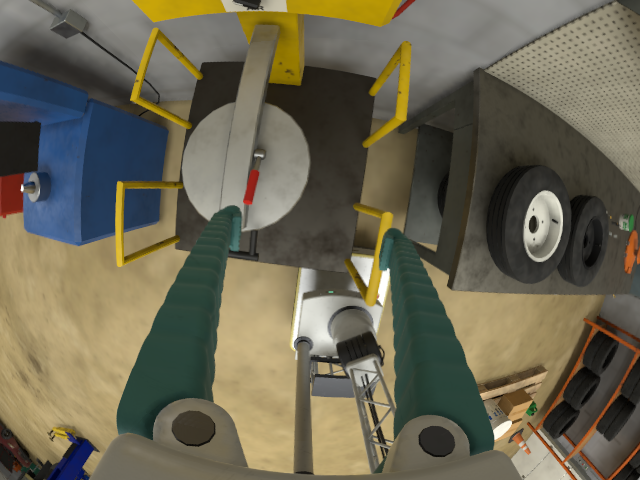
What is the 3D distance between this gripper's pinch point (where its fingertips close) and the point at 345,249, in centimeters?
52.1

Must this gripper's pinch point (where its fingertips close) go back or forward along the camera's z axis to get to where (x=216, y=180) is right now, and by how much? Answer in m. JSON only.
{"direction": "forward", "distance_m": 0.153}

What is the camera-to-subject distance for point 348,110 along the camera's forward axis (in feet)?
2.399

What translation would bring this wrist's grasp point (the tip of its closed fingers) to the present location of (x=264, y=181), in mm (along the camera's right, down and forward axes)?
(-94, -104, 159)

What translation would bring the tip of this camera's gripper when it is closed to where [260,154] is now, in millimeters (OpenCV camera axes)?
(-95, -146, 125)

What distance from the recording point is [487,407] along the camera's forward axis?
1.769 m

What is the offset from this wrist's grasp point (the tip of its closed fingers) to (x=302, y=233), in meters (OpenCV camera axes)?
(-0.045, -0.015, 0.495)

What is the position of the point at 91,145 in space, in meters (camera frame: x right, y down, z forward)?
(-0.994, -0.411, 0.748)

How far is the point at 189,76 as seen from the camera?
1.006 meters

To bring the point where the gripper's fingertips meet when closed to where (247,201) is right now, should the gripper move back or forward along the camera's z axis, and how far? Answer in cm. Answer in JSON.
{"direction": "forward", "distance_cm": 9.7}

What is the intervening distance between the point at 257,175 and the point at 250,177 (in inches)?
0.50

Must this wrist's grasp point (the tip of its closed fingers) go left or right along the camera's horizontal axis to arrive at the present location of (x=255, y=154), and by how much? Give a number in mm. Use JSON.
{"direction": "left", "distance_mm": 105}

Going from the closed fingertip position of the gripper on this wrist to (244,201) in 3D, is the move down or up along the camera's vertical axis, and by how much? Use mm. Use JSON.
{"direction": "up", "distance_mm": 57}

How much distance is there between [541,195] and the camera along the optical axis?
0.624 meters

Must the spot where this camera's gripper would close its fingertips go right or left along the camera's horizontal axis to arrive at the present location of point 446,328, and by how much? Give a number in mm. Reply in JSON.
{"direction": "right", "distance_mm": 66}

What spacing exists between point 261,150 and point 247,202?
10.2 cm

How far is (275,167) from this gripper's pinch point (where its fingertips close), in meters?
0.215

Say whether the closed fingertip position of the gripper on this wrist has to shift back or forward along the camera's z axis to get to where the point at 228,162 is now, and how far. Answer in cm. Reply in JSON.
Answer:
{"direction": "forward", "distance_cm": 12.0}

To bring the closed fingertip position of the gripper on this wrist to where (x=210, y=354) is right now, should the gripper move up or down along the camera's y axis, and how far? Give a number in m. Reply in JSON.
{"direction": "down", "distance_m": 0.047}
